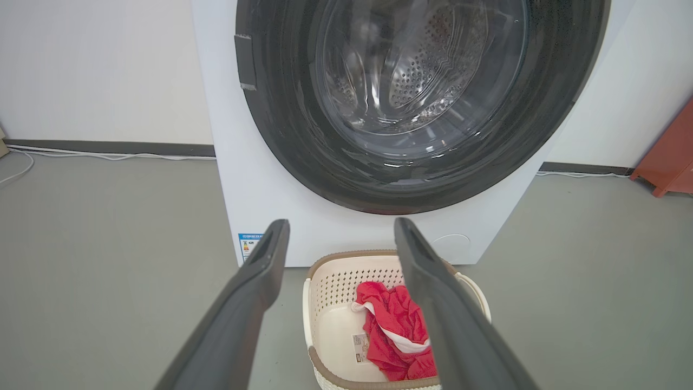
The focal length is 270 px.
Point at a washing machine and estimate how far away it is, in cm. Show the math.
Position in the image: (391, 103)
Edges: (213, 133), (556, 133)
Size in pixels = 556 − 213 = 343 px
Actual size ≈ 58.4 cm
Depth = focal length × actual size ÷ size in pixels = 270 × 58.4 ÷ 343 = 46.0 cm
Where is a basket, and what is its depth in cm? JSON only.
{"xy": [333, 324], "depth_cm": 56.0}
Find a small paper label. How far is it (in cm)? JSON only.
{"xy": [359, 339], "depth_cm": 53.8}
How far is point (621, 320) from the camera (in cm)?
61.9
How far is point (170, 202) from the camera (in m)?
0.823
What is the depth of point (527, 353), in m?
0.543
